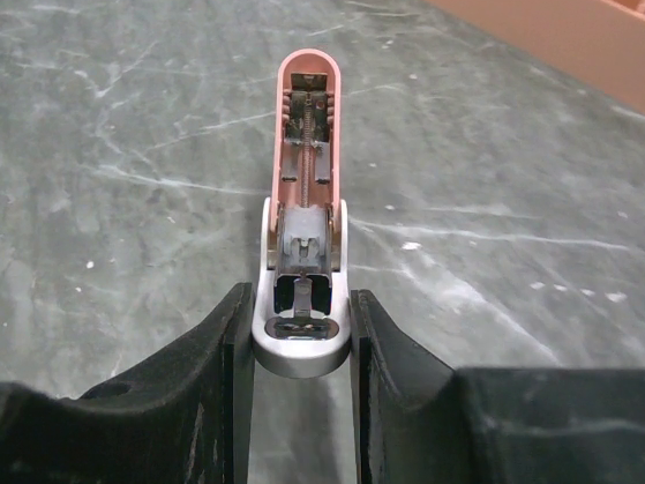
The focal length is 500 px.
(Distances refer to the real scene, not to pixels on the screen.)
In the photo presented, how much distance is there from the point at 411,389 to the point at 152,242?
0.16 m

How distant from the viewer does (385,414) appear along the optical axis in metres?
0.08

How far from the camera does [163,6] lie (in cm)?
27.6

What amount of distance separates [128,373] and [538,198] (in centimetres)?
18.7

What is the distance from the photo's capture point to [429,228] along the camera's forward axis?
0.21m

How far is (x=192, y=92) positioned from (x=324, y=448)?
0.573ft

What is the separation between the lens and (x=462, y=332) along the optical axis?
189 millimetres

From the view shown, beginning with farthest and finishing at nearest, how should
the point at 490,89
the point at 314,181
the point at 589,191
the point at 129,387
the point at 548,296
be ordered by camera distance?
the point at 490,89, the point at 589,191, the point at 548,296, the point at 314,181, the point at 129,387

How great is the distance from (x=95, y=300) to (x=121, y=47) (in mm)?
141

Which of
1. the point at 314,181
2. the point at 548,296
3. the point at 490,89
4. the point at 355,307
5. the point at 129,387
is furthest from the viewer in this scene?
the point at 490,89

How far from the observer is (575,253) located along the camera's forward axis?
20.4 cm

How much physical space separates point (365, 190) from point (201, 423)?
0.496ft

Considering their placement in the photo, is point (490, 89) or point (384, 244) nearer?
point (384, 244)

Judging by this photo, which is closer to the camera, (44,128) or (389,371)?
(389,371)

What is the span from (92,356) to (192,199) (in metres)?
0.07

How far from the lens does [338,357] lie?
12.9 cm

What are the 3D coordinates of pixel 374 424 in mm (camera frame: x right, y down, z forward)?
(10, 35, 97)

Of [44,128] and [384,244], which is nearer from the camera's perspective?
[384,244]

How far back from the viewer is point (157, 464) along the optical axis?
62mm

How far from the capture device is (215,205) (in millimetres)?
216

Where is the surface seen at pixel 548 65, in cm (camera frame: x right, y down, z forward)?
(11.6, -9.1, 25.4)

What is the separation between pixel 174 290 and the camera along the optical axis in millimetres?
198

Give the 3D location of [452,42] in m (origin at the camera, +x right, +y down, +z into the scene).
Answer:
(0.069, -0.105, 0.262)
